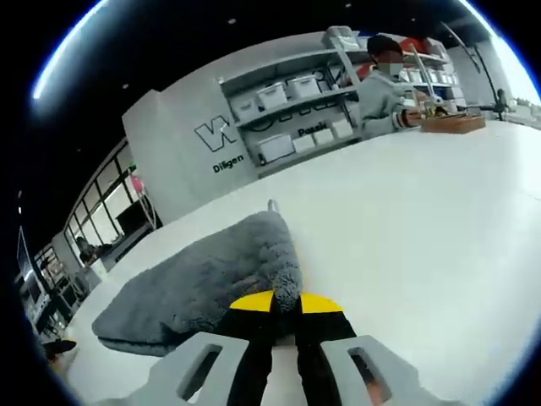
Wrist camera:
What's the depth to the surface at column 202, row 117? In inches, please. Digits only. 83.6
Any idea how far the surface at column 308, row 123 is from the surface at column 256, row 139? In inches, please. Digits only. 30.6
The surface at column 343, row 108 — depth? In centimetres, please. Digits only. 220.7
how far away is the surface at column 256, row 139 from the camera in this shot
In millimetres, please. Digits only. 2313
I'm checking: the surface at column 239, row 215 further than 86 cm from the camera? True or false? False
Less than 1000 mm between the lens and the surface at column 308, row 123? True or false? False
